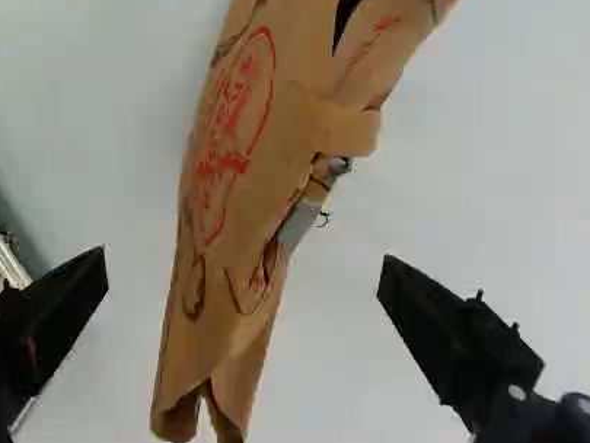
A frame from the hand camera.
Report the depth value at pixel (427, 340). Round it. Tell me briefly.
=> In this image, the depth of pixel (427, 340) is roughly 0.15 m.
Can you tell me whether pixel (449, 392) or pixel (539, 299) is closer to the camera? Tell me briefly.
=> Between pixel (449, 392) and pixel (539, 299), the lens is nearest to pixel (449, 392).
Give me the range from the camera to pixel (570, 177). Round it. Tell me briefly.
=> From where the picture was taken, pixel (570, 177) is about 0.56 m away.
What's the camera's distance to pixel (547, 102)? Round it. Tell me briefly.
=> The camera sees pixel (547, 102) at a depth of 0.51 m.
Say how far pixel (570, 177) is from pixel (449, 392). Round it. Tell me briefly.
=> The 3D distance between pixel (570, 177) and pixel (449, 392) comes to 0.56 m.
